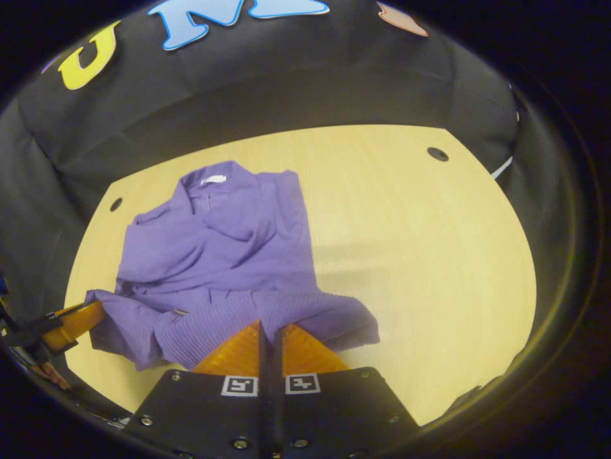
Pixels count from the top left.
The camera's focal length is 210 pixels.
Along the viewing direction, how far away is the point at <342, 218>?
about 29.7 centimetres

Say which is more distant from the camera: the point at <280, 115> or the point at <235, 197>.
the point at <280, 115>

Taking depth into account, what's the distance between the point at <126, 293> and the point at <111, 280>?
about 10.9 centimetres

How far away from the viewer does the point at <111, 280> sit?
about 25.9 centimetres

Tell me if the point at <237, 180> is beyond 40 centimetres from the camera. Reply YES or NO.
NO

Roughly how far is the point at <280, 115> from the point at <342, 218> in the actual scene?
about 31.4 centimetres

